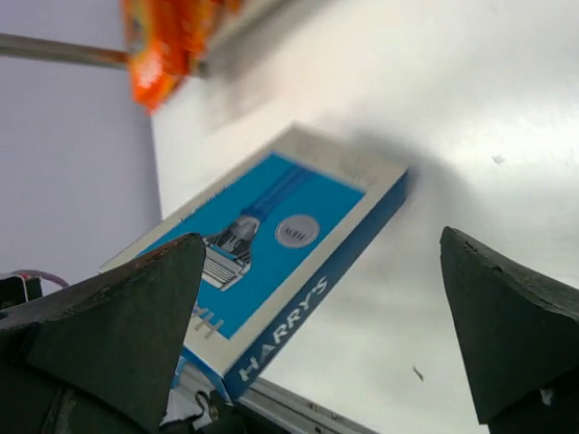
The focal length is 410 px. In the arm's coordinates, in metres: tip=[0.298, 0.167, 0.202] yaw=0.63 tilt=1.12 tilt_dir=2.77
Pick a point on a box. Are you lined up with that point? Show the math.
Box: at (290, 218)
Spot straight below the gripper: (530, 210)
Offset right in the image ~ -0.115 m
Offset up in the image ~ -0.003 m
Image right, in the arm's axes = (cos(yaw), sin(yaw)) = (cos(0.63), sin(0.63)) = (0.808, 0.589)
Image up, in the arm's axes = (-sin(yaw), cos(yaw)) = (-0.589, 0.808)
Move = offset right * image right + offset up * image up = -0.115 * (0.808, 0.589) + (-0.003) * (-0.589, 0.808) = (-0.091, -0.070) m
Goal = tip + move = (0.298, 0.167) + (-0.091, -0.070) = (0.207, 0.097) m
Length of the move = sqrt((-0.091)**2 + (-0.070)**2) = 0.115 m
Lined up (within 0.02 m)? 0.115 >= 0.02, so no
